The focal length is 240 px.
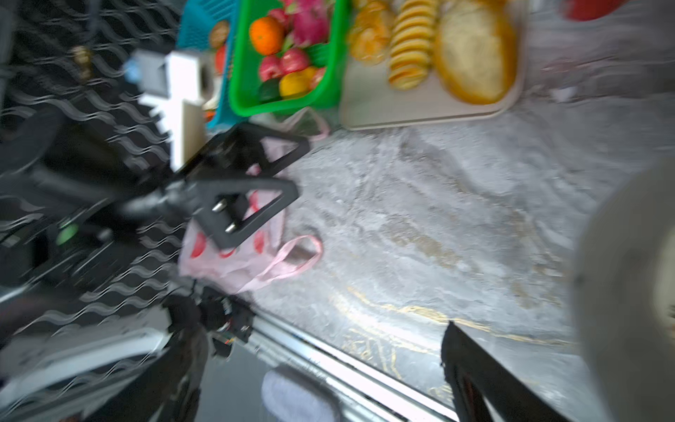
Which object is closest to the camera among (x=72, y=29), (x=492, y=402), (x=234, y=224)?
(x=492, y=402)

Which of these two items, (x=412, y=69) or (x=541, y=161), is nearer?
(x=541, y=161)

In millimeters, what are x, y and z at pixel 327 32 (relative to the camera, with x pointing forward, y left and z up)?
(448, -3, 306)

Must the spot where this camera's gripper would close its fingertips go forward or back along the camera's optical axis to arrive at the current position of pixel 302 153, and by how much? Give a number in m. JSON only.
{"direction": "forward", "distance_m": 0.172}

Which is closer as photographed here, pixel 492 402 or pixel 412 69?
pixel 492 402

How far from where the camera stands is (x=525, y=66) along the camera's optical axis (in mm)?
313

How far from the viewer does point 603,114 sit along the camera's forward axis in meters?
0.269

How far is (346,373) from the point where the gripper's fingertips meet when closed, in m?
0.382

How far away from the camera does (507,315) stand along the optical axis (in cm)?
29.8

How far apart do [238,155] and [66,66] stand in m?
0.614

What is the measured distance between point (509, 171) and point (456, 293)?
168 mm

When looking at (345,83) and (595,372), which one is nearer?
(595,372)

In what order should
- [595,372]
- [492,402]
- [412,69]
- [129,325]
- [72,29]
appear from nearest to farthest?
[492,402] → [595,372] → [412,69] → [129,325] → [72,29]

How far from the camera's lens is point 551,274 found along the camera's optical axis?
279 mm

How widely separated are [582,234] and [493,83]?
19.6cm

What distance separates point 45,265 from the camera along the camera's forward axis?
0.224 m

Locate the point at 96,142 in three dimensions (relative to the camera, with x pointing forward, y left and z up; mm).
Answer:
(201, 195, 50)

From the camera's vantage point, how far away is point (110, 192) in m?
0.207

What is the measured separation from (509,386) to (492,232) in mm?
305

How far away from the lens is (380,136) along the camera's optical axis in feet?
1.363

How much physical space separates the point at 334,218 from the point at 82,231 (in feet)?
1.101

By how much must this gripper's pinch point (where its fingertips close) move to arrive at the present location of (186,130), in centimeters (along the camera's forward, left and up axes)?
(10.5, 11.7, 10.9)

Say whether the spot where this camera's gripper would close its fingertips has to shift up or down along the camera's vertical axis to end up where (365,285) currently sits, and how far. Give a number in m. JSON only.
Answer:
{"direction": "down", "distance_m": 0.079}

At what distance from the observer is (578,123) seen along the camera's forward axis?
279mm

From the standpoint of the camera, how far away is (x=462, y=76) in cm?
31.0

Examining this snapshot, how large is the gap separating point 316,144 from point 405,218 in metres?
0.231

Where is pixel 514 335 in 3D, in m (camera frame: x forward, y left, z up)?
(0.291, -0.234, -0.151)
